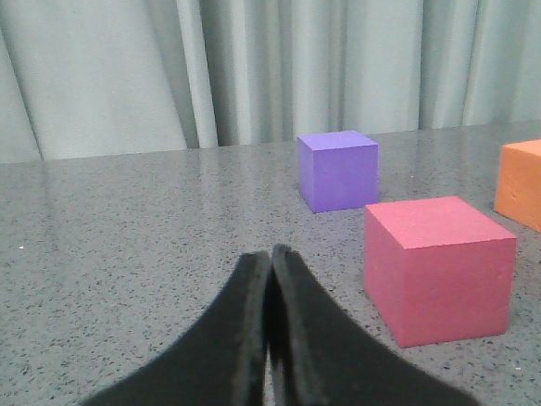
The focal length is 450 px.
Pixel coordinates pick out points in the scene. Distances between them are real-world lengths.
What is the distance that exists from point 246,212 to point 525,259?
0.226m

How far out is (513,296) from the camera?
285 mm

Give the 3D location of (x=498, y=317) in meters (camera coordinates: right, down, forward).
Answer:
(0.121, 0.061, 0.248)

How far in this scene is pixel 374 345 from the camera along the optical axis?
75 mm

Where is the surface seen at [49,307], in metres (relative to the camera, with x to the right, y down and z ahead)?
(-0.142, 0.067, 0.298)

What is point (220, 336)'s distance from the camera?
0.253 feet

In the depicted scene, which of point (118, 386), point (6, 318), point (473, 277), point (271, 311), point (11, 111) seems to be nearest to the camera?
point (118, 386)

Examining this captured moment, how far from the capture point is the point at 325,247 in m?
0.354

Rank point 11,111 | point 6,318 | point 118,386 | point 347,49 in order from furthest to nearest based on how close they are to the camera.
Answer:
point 347,49 > point 11,111 > point 6,318 > point 118,386

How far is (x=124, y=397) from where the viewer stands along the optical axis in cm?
6.0

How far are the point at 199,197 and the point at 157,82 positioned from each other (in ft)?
0.750

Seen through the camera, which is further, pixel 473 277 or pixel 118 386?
pixel 473 277

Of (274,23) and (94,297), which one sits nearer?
(94,297)

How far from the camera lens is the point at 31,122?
2.004ft

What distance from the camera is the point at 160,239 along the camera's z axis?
38.1 cm

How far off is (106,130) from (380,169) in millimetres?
371

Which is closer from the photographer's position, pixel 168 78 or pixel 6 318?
pixel 6 318

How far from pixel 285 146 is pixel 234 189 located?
0.574 feet

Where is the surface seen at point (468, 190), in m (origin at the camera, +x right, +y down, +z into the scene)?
(0.196, -0.013, 0.453)

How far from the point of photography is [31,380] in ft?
0.782

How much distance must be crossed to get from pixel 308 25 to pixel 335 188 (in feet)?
0.997

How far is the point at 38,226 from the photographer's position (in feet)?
1.371

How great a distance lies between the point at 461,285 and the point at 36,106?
1.884 feet
